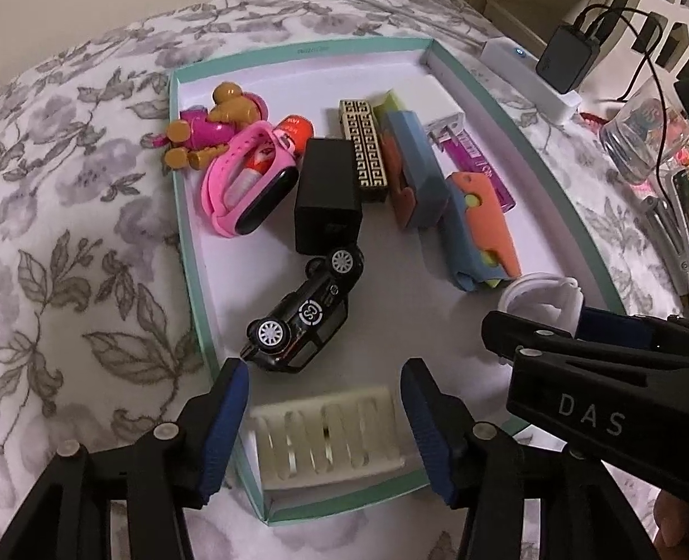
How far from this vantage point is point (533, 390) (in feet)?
0.287

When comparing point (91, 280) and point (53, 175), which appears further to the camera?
point (53, 175)

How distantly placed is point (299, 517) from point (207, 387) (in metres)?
0.078

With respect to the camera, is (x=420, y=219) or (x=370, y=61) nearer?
(x=420, y=219)

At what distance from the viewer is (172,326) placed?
16.4cm

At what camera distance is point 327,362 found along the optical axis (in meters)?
0.164

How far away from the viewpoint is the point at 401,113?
0.181 metres

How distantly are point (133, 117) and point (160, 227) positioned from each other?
0.401ft

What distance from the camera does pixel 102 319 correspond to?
15.8cm

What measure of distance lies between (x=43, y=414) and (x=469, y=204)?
0.280 m

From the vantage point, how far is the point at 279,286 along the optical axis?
0.176 meters

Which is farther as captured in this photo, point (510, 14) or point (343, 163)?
point (510, 14)

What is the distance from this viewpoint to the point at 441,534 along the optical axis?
0.135 meters

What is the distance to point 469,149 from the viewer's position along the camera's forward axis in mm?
216

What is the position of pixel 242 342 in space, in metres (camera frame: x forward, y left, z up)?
(0.162, 0.050, -0.031)

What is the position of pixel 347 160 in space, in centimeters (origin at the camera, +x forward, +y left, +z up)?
(16.4, -0.2, 5.9)

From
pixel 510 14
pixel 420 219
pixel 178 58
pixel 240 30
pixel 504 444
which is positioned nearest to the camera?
pixel 504 444

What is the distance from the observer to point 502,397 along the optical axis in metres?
0.165

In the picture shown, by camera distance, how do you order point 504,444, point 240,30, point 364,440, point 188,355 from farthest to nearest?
point 240,30 → point 188,355 → point 364,440 → point 504,444

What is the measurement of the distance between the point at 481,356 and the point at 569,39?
0.958 feet

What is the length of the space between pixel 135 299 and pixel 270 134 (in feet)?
0.389

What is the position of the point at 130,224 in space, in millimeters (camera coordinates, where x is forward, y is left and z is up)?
(183, 133, 35)

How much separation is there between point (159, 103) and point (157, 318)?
186 millimetres
